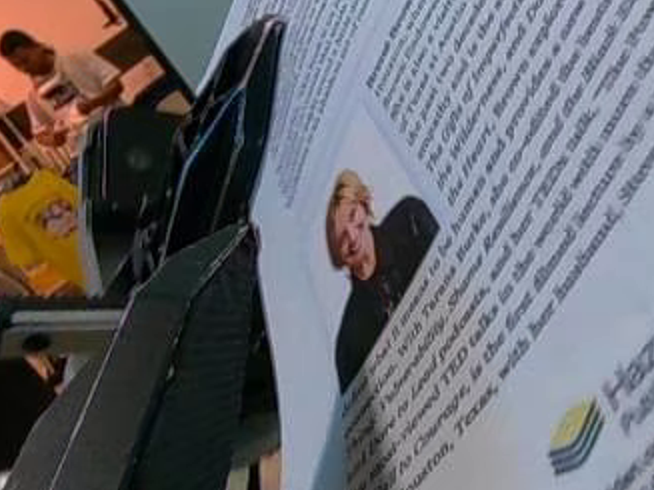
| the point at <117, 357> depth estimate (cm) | 8.5 |
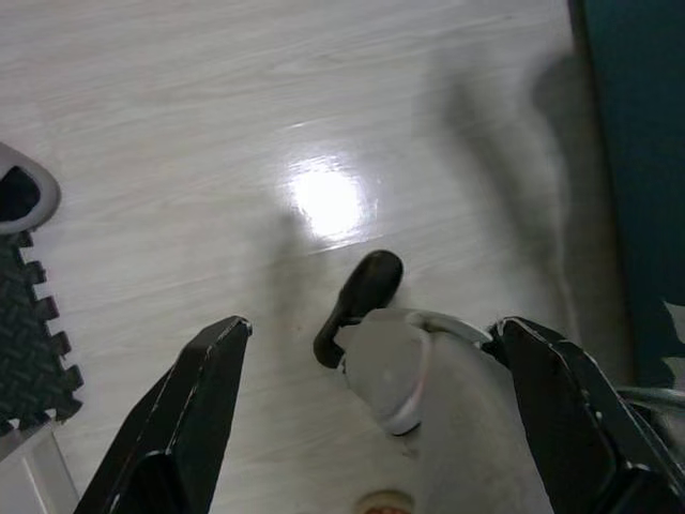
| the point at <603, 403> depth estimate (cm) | 7.6 |
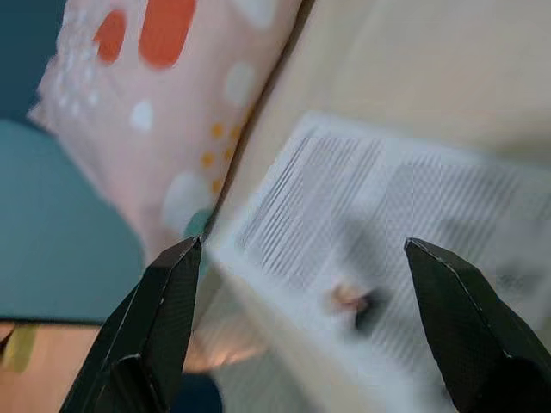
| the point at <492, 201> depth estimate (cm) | 19.0 |
